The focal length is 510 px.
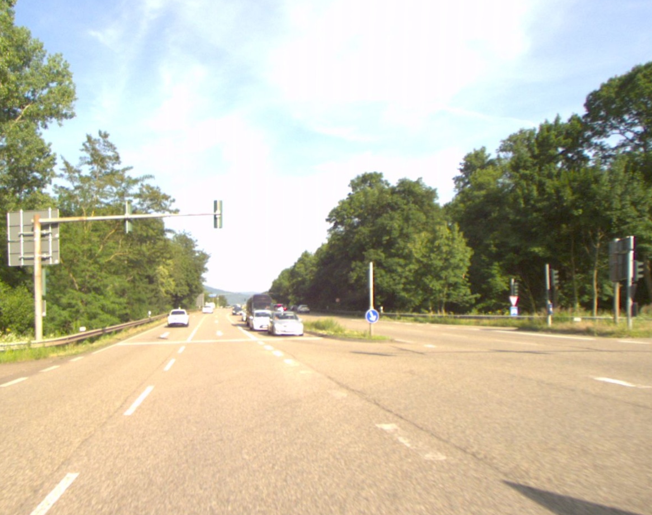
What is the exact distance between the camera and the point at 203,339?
27180mm

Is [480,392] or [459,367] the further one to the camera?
[459,367]

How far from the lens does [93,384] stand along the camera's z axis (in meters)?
11.3

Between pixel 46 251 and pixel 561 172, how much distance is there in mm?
50453

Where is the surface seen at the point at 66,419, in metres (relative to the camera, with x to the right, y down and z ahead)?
(-4.27, 2.63, 7.43)

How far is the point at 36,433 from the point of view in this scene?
653cm

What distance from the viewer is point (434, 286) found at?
56112 millimetres

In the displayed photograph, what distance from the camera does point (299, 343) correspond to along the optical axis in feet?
72.8

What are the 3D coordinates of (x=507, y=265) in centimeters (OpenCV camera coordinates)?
(1859, 120, 6040)

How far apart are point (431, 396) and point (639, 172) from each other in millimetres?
46511

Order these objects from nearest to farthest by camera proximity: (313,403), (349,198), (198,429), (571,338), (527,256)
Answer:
(198,429) < (313,403) < (571,338) < (527,256) < (349,198)

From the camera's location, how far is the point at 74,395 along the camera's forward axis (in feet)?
32.0

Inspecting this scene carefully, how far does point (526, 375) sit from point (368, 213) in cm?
6867

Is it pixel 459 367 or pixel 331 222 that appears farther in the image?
pixel 331 222

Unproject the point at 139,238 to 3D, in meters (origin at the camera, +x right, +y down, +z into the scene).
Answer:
(-15.81, -1.65, 40.96)

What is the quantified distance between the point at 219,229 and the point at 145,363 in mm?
6729

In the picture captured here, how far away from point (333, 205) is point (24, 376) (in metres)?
66.1

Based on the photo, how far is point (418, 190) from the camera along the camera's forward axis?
67031 millimetres

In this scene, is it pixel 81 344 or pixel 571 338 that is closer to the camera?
pixel 81 344

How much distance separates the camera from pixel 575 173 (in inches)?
2092

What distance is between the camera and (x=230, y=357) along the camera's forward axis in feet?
54.7

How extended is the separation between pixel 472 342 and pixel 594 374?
9.49 meters

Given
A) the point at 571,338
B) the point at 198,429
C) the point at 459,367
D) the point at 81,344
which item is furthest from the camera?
the point at 571,338
